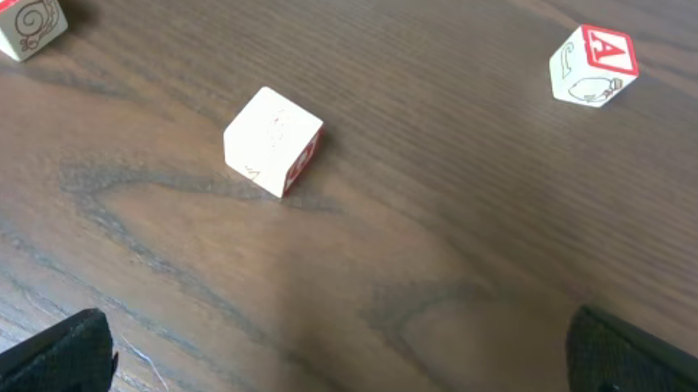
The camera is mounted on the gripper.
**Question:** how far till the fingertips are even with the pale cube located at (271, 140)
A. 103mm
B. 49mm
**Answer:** A. 103mm

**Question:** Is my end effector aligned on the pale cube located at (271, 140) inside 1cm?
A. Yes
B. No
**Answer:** B. No

